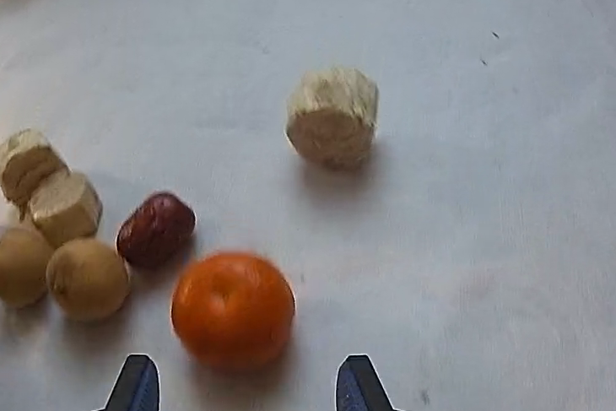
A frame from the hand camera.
**Question:** If I'm facing the camera, should I look to my left or right of the beige chunk located at (330, 110) to find the tan round fruit located at (87, 274)?
**Answer:** right

**Question:** Which way would you flick the tan round fruit located at (87, 274), right or left from the camera's view, to shrink its gap to the beige chunk located at (330, 110)?
**Answer:** right

